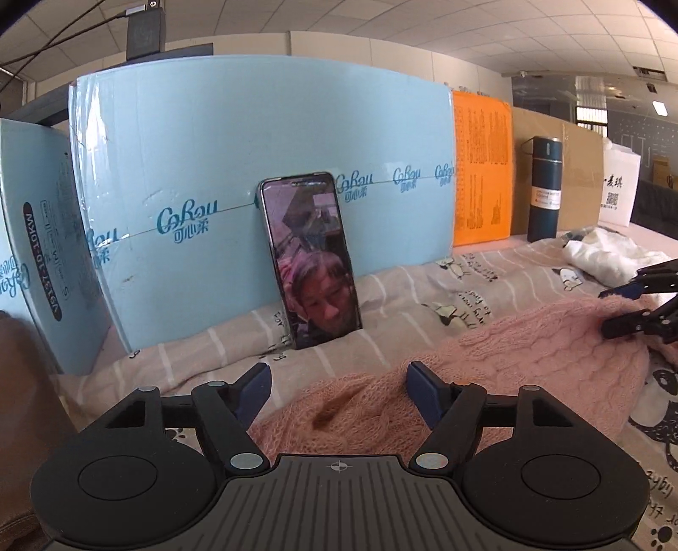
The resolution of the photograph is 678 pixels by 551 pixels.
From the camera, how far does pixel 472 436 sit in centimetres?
6.9

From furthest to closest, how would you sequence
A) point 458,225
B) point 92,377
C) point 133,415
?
1. point 458,225
2. point 92,377
3. point 133,415

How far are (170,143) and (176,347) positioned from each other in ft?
0.55

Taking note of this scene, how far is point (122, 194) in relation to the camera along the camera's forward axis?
19.2 centimetres

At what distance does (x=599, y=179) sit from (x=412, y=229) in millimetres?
708

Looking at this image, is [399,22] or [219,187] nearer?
[219,187]

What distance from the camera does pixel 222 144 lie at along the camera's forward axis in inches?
9.03

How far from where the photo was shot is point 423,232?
424mm

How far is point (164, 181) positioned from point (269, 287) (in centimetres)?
14.0

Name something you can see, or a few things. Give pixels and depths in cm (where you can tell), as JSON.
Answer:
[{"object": "phone", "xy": [311, 258], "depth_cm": 28.6}, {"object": "blue boxes", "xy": [211, 169], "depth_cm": 23.1}, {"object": "pink sweater", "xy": [521, 364]}]

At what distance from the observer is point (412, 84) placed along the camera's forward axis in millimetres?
337

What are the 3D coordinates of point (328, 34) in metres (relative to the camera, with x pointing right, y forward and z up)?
(-0.176, 3.254, 3.494)

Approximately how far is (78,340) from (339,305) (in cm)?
29.0

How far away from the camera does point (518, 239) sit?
1.958 feet

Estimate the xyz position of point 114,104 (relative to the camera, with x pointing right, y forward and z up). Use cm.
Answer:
(-17.2, 16.2, 14.3)

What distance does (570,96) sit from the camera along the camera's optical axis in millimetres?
3814

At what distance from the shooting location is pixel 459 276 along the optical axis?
1.393 ft

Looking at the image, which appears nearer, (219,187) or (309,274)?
(219,187)
